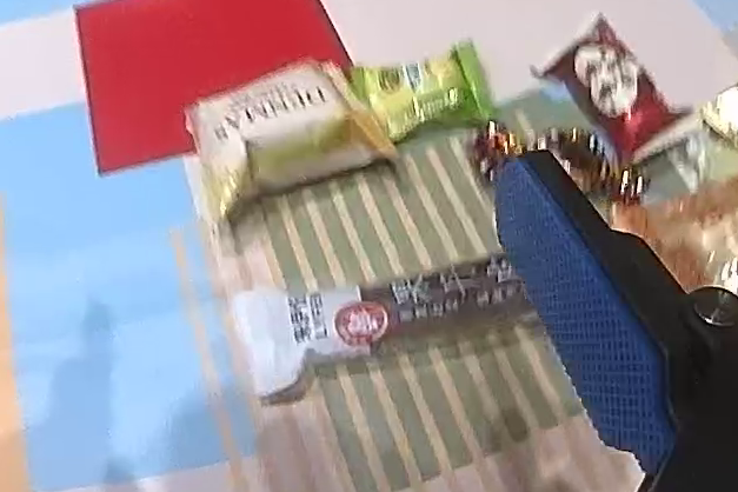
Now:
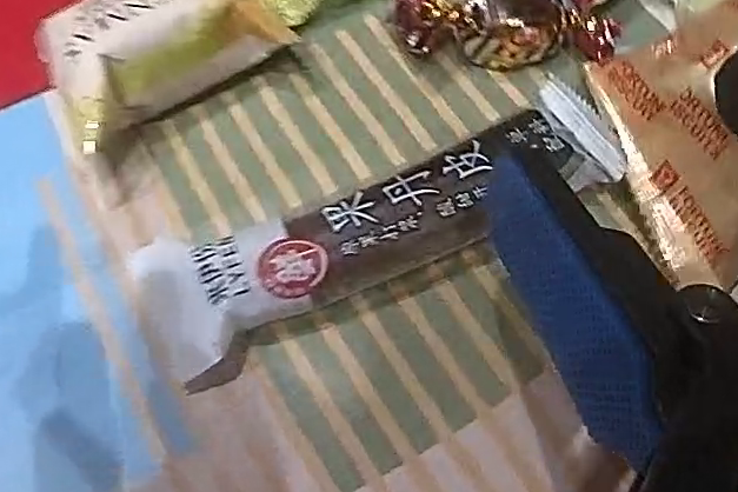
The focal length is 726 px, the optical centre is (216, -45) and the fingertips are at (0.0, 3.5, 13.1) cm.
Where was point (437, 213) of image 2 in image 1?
[476, 301]
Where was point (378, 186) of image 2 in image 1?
[436, 275]
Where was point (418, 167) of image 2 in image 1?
[469, 265]
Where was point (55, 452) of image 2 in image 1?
[143, 435]
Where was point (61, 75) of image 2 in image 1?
[207, 148]
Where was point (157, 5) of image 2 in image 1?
[294, 109]
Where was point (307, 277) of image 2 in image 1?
[371, 331]
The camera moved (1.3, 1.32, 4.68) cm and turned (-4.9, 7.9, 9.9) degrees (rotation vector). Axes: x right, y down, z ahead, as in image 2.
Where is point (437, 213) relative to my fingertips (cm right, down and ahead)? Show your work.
Same point in image 1: (476, 301)
Lens distortion: too large to triangulate
Estimated depth ~ 13.4 cm
Right of the camera ~ 4.4 cm
Down from the camera ~ 5.2 cm
From the fingertips = (right, down, depth) - fingertips = (4.4, 5.2, 13.4) - (0.0, 3.5, 13.1) = (4.4, 1.7, 0.3) cm
Would the fingertips close on that exact spot? maybe
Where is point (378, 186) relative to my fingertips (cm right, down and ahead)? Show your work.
Same point in image 1: (436, 275)
Lens distortion: too large to triangulate
Estimated depth ~ 14.3 cm
Right of the camera ~ 3.4 cm
Down from the camera ~ 4.8 cm
From the fingertips = (right, down, depth) - fingertips = (3.4, 4.8, 14.3) - (0.0, 3.5, 13.1) = (3.4, 1.3, 1.2) cm
Would the fingertips close on that exact spot? maybe
